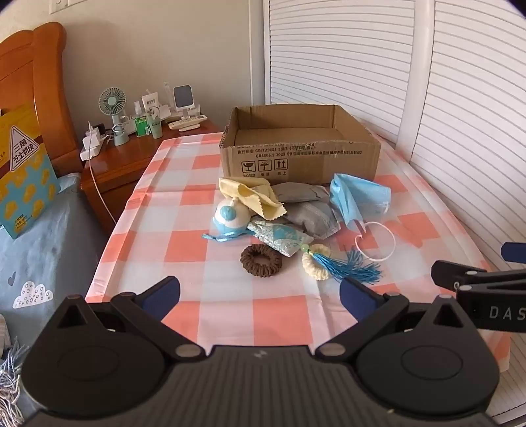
Question: Starting at the blue tassel in the picture, which direction, left or right, leads horizontally to the white-and-blue plush ball?
Answer: left

Question: If the blue tassel stays put and the brown scrunchie is nudged so they separate, which way is the brown scrunchie nudged, right or left, as the camera sees it?
Answer: left

